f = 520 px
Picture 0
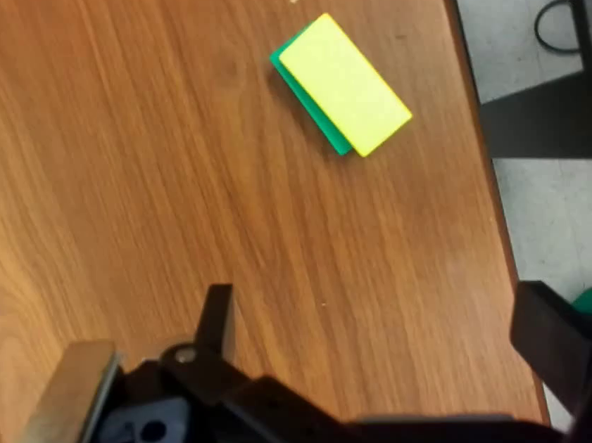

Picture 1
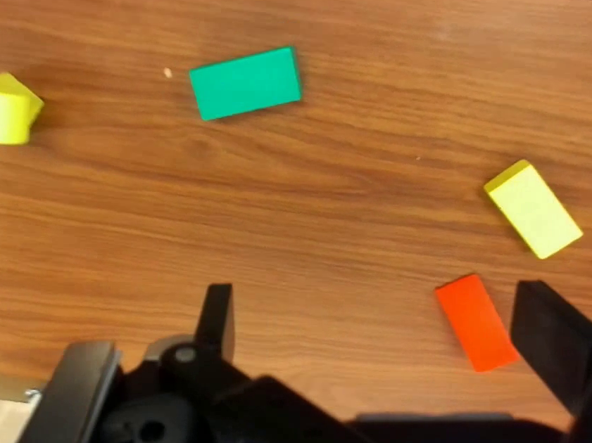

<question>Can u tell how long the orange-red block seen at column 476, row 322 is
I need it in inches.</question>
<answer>About 2.8 inches.</answer>
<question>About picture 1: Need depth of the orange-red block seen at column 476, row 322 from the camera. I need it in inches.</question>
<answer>About 14.3 inches.</answer>
